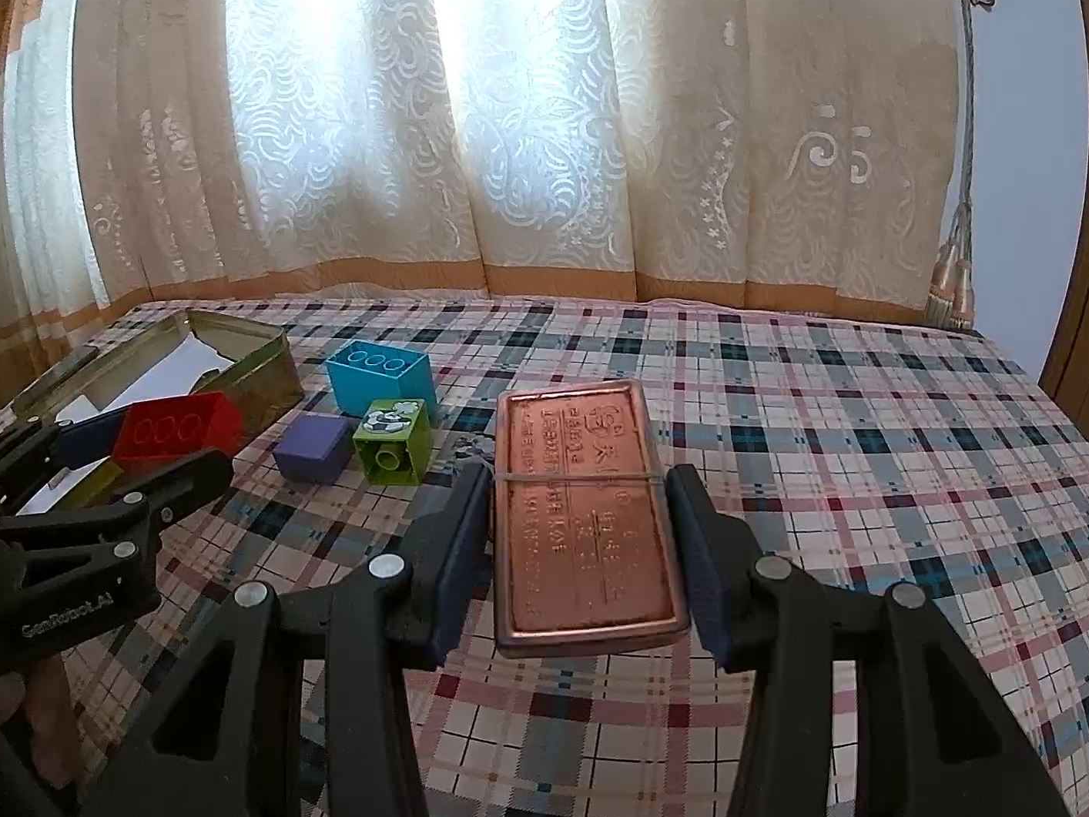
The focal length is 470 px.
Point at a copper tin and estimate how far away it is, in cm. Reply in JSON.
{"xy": [585, 564], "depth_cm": 9.7}
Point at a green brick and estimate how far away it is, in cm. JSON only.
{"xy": [393, 457], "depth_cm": 22.8}
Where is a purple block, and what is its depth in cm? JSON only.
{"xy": [316, 447], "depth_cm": 23.0}
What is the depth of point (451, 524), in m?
0.089
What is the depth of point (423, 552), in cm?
8.0
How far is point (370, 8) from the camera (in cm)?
31.4
